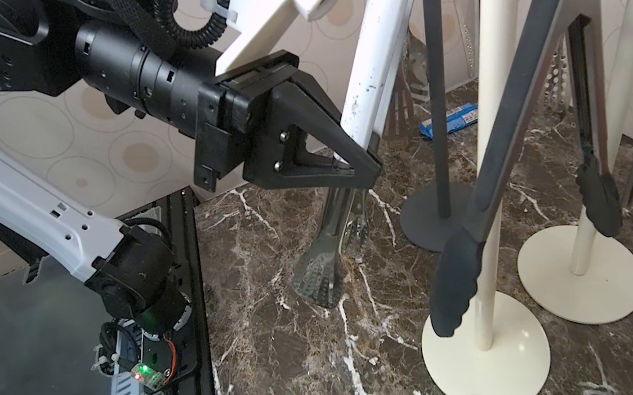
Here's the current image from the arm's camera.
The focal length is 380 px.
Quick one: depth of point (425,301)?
I'd say 473 mm.

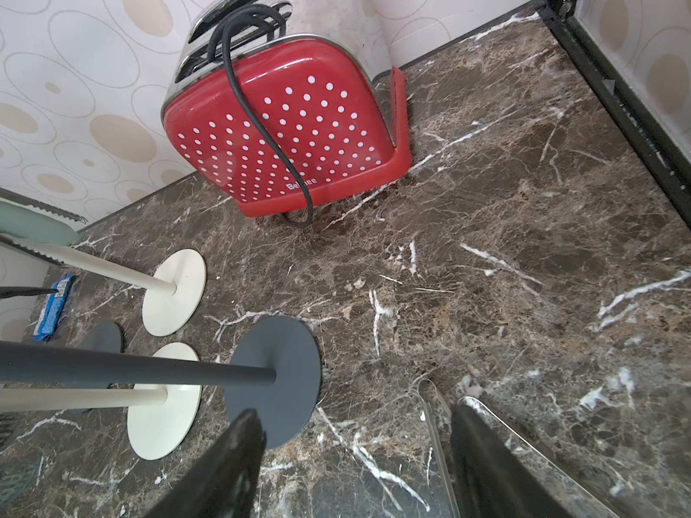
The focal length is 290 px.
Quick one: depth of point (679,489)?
I'd say 191 mm.

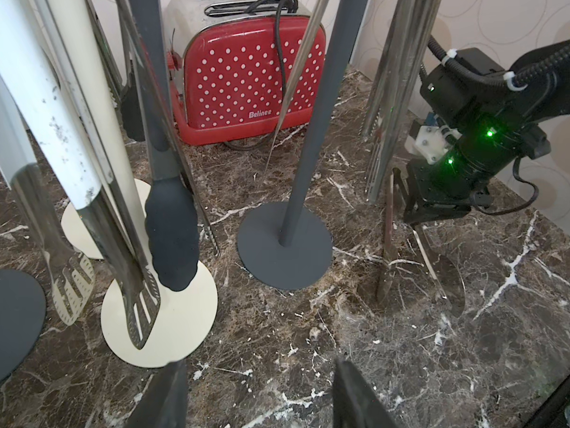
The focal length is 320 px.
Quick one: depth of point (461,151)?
I'd say 387 mm.

